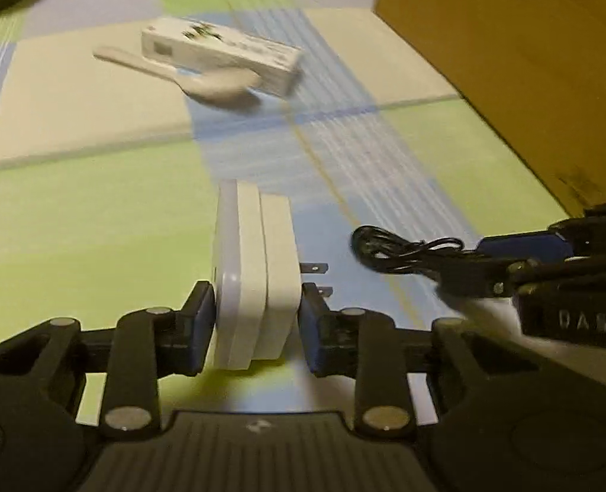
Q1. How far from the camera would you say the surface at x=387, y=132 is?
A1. about 31 cm

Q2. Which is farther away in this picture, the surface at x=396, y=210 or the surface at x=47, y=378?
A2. the surface at x=396, y=210

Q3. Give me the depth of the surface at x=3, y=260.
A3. about 19 cm

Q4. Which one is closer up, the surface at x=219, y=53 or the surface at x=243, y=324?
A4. the surface at x=243, y=324

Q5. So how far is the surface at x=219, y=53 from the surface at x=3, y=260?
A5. about 21 cm

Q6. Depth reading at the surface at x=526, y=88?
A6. about 29 cm

